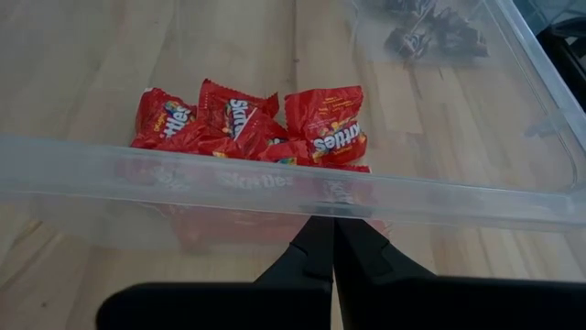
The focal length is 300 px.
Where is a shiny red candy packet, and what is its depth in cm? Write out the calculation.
Location: (320, 109)
Edge pixels: (323, 88), (329, 162)
Size in the image = √((329 − 323)² + (162 − 88)²) = 74 px
Physical size ≈ 6.0 cm
Depth = focal length × physical size ÷ size in the image = 300 × 6.0 ÷ 74 = 24.3 cm
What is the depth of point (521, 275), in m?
0.247
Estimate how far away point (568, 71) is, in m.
0.416
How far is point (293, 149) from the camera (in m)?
0.220
